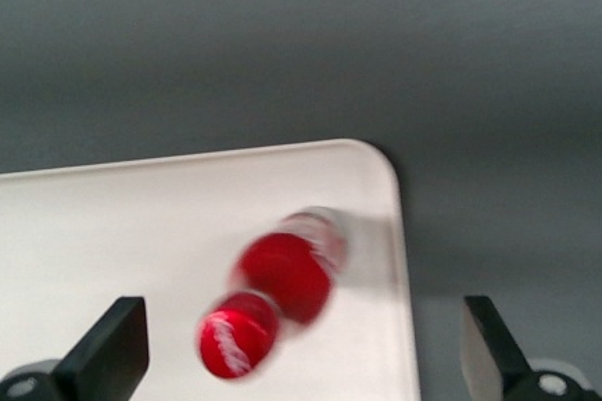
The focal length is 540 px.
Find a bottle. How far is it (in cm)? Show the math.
Position in the image: (280, 280)
Edges: (241, 253), (302, 328)
Apparent span = √((302 - 241)² + (328 - 253)²) = 97 px
Physical span ≈ 4.4 cm
Depth = focal length · physical span / apparent span = 540 · 4.4 / 97 = 24.5 cm
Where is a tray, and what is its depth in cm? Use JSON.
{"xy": [3, 264], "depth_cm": 39.3}
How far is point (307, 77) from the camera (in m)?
0.377
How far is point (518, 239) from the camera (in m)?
0.359
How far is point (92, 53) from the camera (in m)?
0.393
